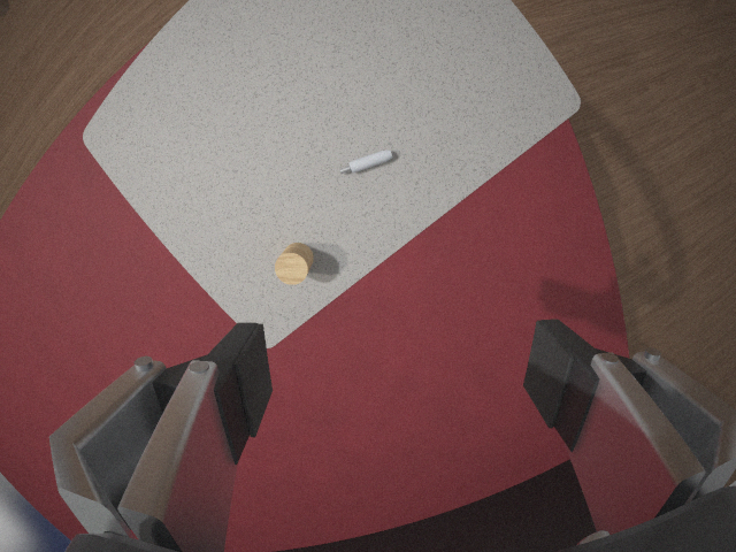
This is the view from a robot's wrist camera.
| lateral and vertical gripper move to the plug | Left: 1.0 centimeters and up: 5.4 centimeters. |
| range to the cylinder from gripper tips | 24.9 centimeters. |
| hand lateral shift for the spot at pixel column 452, row 289 | Right: 8.1 centimeters. |
| offset from gripper axis to the spot at pixel column 124, row 175 | Left: 28.5 centimeters and up: 5.7 centimeters. |
| fingertips to the spot at pixel column 207, row 276 | 33.7 centimeters. |
